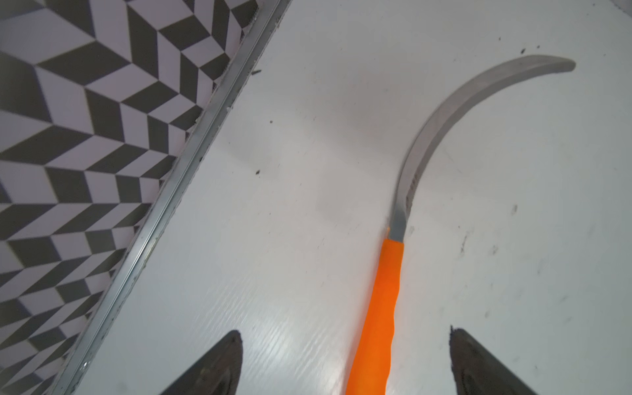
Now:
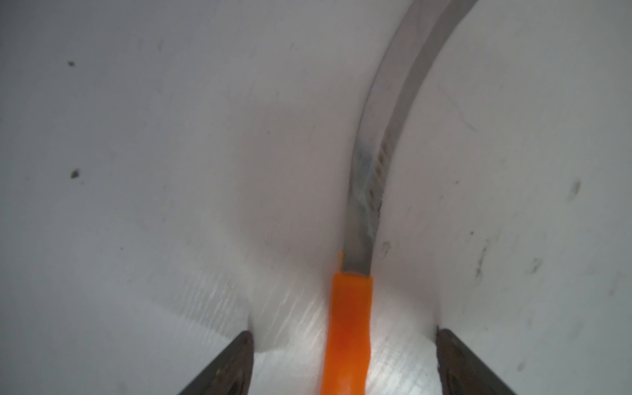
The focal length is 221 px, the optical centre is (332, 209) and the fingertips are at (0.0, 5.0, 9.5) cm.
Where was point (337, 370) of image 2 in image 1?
[381, 294]
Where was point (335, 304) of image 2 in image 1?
[382, 256]
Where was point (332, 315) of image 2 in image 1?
[379, 262]
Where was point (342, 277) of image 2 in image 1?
[387, 241]
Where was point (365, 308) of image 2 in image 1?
[398, 259]
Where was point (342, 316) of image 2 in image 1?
[386, 261]
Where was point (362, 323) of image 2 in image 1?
[397, 267]
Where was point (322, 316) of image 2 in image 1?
[371, 265]
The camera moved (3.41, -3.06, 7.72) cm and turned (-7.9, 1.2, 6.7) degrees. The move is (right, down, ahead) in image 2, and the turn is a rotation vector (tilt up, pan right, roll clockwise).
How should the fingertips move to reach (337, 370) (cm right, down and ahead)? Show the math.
Match in image 1: (381, 294)
Lens distortion: small
With the camera's turn undone = (381, 294) rotated by (7.9, -1.2, -6.7) degrees = (382, 255)
Disparity in y = 255 − 370 = -115 px
Pixels from centre = 255 − 209 = 46 px
Depth = (focal length × move down − pixels from centre × move ahead) ÷ disparity = (221 × (-3.06) − 46 × 7.72) ÷ (-115) = (-676.26 − 355.12) ÷ (-115) = -1031.38 ÷ (-115) = 9.0 cm
Right of the camera ≈ 0.2 cm
Down from the camera ≈ 6.1 cm
From the fingertips = (right, down, depth) − fingertips = (0.2, 6.1, 9.0) − (0.0, 5.0, 9.5) = (0.2, 1.1, -0.5) cm
Between the fingers? yes
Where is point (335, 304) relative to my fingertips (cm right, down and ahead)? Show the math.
Match in image 1: (382, 256)
Lens distortion: small
With the camera's turn undone = (382, 256) rotated by (7.9, -1.2, -6.7) degrees = (380, 219)
Disparity in y = 219 − 304 = -85 px
Pixels from centre = 219 − 209 = 10 px
Depth = (focal length × move down − pixels from centre × move ahead) ÷ disparity = (221 × (-3.06) − 10 × 7.72) ÷ (-85) = (-676.26 − 77.2) ÷ (-85) = -753.46 ÷ (-85) = 8.9 cm
Right of the camera ≈ 0.1 cm
Down from the camera ≈ 3.6 cm
From the fingertips = (right, down, depth) − fingertips = (0.1, 3.6, 8.9) − (0.0, 5.0, 9.5) = (0.1, -1.4, -0.6) cm
Between the fingers? maybe
